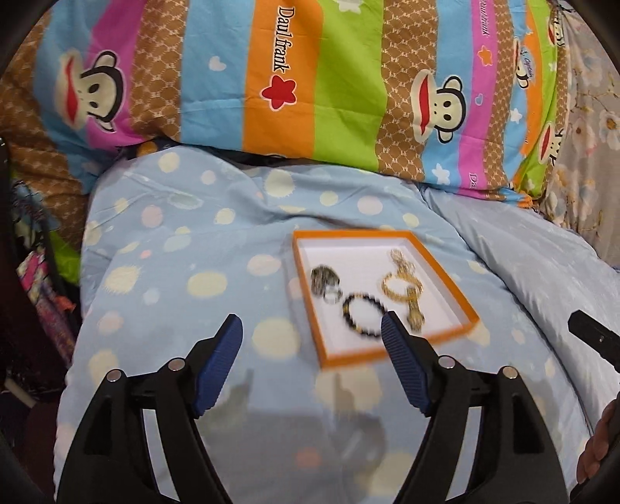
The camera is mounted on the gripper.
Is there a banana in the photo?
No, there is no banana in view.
The light blue polka-dot quilt at x=174, y=279 is how far from the camera?
Somewhere near 27.5 centimetres.
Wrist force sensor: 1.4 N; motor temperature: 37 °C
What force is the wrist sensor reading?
The wrist force sensor reads 1.4 N.
What's the camera depth reading for the spot at x=271, y=78?
Approximately 34.3 centimetres.
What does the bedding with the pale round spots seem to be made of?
Woven fabric
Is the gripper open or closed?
The gripper is open.
